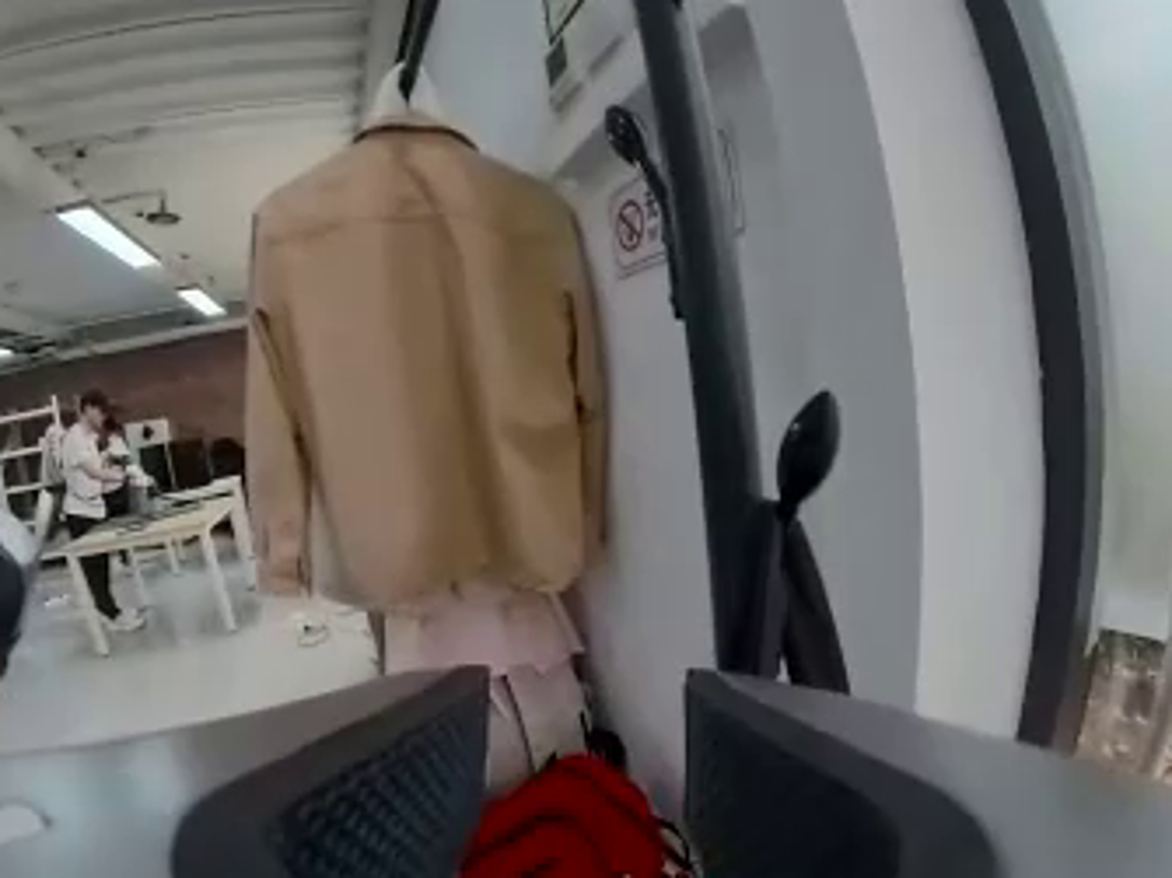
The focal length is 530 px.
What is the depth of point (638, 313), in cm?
71.1
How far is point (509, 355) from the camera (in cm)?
76.0
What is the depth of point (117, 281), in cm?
410.0
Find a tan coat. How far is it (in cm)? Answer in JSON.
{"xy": [425, 327], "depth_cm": 76.7}
